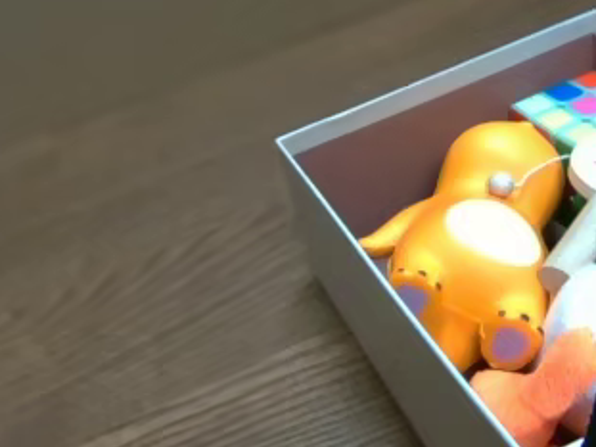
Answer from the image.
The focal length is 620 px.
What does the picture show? An open box on a wood-grain surface holds an orange toy figure, a colorful checkered item and other objects.
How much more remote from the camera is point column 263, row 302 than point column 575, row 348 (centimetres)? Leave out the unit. 13.4
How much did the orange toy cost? The photo doesn't show what the orange toy cost, so I can't tell.
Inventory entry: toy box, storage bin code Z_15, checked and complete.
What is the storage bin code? Z_15
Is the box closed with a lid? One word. No
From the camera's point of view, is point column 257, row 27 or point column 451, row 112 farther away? point column 257, row 27
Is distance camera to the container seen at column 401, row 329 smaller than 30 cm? yes
